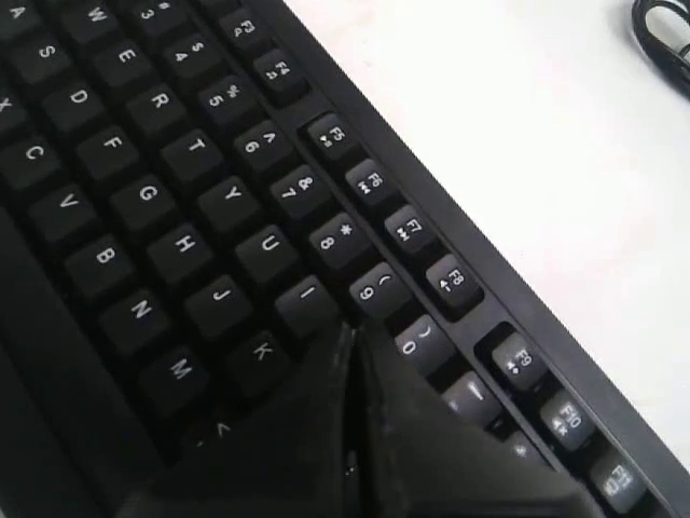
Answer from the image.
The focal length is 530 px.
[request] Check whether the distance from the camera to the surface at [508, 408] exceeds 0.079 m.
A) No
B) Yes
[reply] B)
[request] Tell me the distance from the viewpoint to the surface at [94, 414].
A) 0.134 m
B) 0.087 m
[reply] A)
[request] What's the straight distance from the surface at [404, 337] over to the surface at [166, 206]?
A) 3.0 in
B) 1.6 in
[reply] A)
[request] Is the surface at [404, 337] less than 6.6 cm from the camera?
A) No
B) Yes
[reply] A)
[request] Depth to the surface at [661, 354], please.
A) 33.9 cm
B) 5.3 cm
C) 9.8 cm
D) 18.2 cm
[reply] D)
